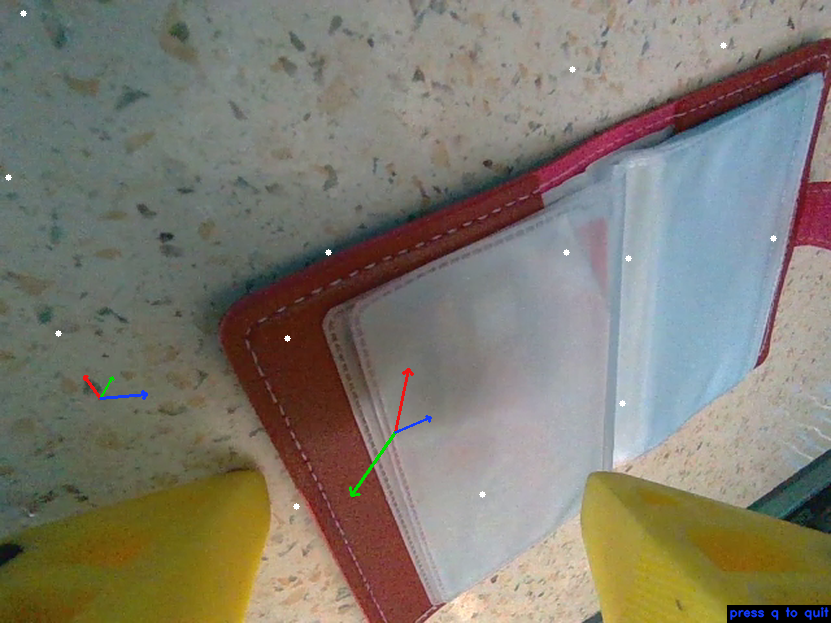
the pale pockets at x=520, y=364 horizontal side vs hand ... right
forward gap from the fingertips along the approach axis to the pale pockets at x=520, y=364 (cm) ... 2
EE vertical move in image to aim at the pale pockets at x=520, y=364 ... up
